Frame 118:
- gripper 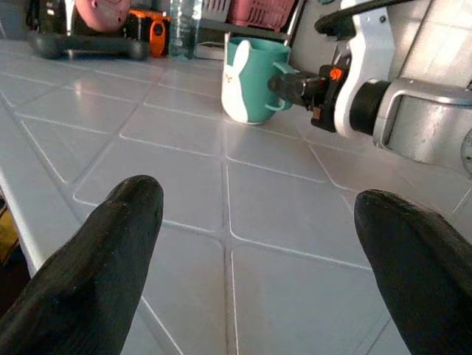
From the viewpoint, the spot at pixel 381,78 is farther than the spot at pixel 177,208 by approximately 4 centimeters.
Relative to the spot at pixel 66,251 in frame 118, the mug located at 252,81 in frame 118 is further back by 28 centimeters.
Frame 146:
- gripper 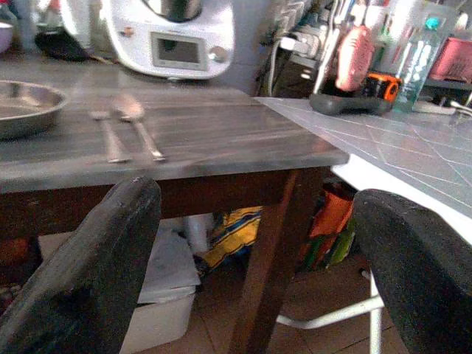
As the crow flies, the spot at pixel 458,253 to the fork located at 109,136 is 35 centimeters.
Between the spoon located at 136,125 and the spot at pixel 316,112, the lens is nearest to the spoon located at 136,125.
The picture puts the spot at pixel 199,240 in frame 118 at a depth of 19 centimeters.
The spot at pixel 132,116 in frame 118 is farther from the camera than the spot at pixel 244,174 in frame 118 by 6 centimeters.
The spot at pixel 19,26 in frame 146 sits 67 centimeters from the camera.
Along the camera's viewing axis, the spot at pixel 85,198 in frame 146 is 29 centimeters out.
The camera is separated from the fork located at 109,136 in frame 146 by 35 centimeters.
